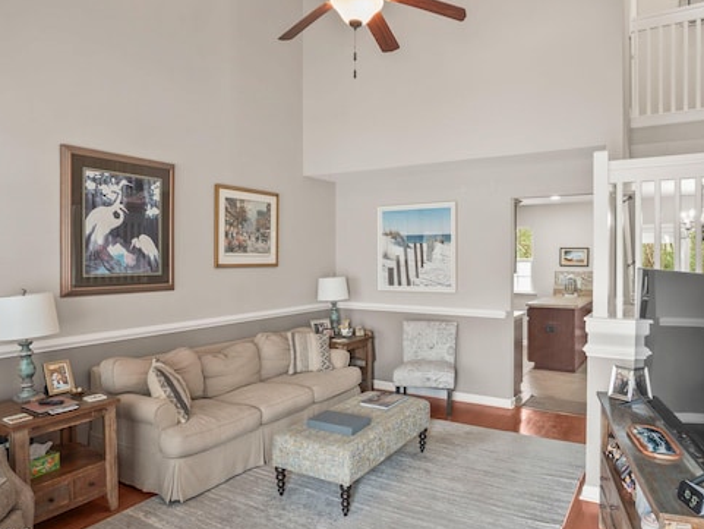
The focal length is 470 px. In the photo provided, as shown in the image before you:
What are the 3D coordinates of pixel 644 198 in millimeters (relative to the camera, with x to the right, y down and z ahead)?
(4832, -1084, 7478)

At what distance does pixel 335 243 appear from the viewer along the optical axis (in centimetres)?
603

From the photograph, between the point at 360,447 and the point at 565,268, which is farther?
the point at 565,268

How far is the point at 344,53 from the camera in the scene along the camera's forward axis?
17.0ft

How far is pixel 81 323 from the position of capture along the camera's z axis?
354 centimetres

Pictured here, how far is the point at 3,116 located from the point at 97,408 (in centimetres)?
192

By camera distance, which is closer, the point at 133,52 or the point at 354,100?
the point at 133,52

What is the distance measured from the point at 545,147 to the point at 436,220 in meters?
1.51

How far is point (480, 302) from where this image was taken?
5.06 meters

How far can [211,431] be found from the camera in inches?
128

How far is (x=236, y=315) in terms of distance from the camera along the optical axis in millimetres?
4692

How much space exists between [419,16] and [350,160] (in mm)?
1602

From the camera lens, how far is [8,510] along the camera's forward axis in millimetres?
2263

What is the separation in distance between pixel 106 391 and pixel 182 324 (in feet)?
2.83

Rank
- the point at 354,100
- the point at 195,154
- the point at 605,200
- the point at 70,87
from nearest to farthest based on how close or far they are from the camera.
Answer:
the point at 605,200, the point at 70,87, the point at 195,154, the point at 354,100

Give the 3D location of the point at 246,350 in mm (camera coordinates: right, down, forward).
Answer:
(-921, 762, 4311)

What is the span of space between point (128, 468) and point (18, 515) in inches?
43.3

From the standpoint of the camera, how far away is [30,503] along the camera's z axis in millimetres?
2391

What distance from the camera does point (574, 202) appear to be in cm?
822

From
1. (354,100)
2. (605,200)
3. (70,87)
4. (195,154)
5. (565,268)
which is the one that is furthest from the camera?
(565,268)

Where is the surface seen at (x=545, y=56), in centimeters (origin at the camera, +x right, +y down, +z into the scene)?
(171, -184, 403)

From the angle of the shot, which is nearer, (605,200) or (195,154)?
(605,200)

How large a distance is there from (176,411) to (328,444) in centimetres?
106
